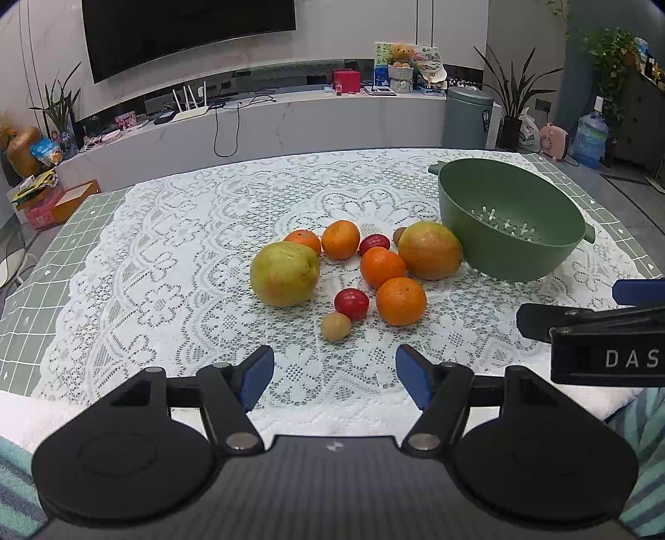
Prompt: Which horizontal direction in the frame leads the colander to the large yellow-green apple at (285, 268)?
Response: Left.

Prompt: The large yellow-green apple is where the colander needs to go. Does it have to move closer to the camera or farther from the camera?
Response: Closer.

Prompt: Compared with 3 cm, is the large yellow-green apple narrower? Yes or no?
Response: No.

